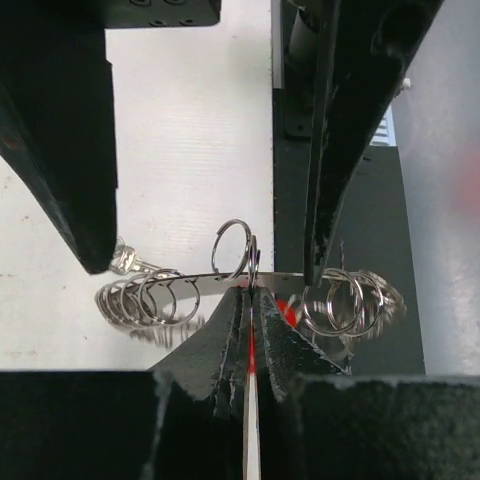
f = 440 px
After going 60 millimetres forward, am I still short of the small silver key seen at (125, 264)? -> yes
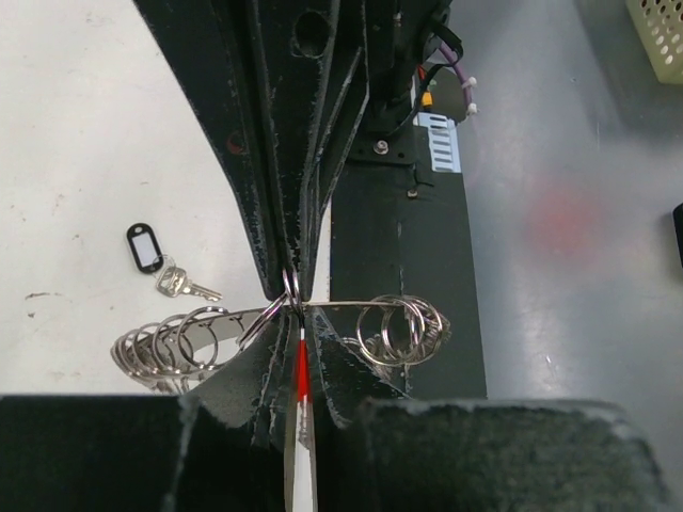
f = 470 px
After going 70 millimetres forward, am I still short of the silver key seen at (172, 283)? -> yes
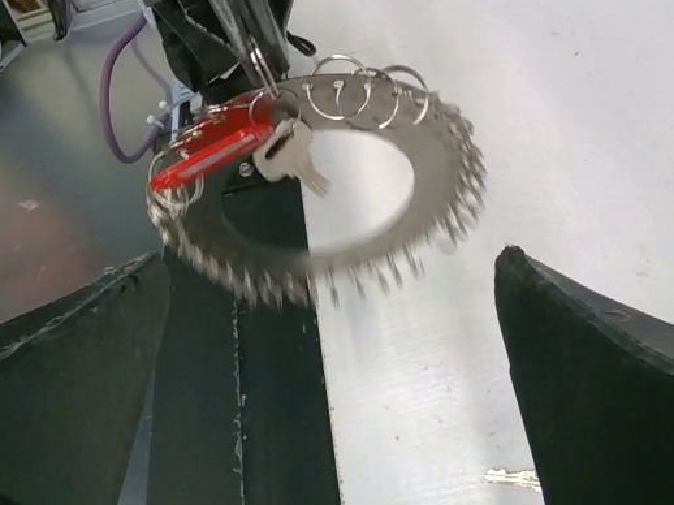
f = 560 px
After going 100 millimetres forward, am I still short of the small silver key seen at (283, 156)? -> no
